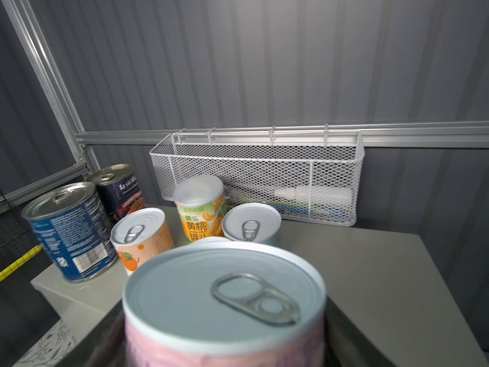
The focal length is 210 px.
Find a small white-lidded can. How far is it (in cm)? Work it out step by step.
Pixel: (251, 222)
Edges: (224, 218), (280, 226)
Span in pixels = √((280 − 224)² + (226 − 218)²) = 57 px
Real span ≈ 7.2 cm
Depth = focal length × real span / span in pixels = 210 × 7.2 / 57 = 26.5 cm
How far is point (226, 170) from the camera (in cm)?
36.3
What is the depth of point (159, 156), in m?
0.415
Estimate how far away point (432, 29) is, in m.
0.278
